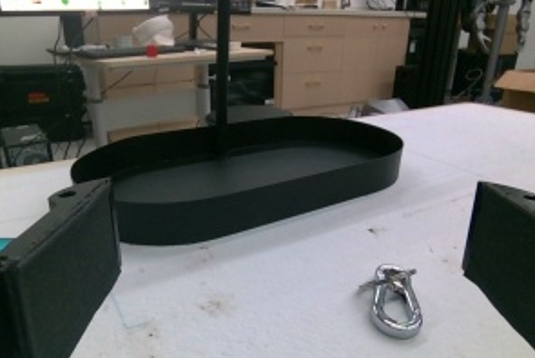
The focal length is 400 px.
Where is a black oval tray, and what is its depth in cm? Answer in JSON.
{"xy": [249, 198], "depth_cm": 25.9}
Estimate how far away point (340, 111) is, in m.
3.280
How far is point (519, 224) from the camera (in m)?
0.080
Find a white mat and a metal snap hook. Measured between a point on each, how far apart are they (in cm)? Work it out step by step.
White mat: pixel (267, 324), depth ≈ 18.6 cm
Metal snap hook: pixel (396, 298), depth ≈ 20.1 cm
Difference in the image plane ≈ 6.7 cm
Depth difference = 20.1 - 18.6 = 1.5 cm
Straight-line distance = sqrt(difference in the image plane^2 + depth difference^2) = sqrt(6.7^2 + 1.5^2) = 6.9 cm
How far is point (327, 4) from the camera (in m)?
3.056
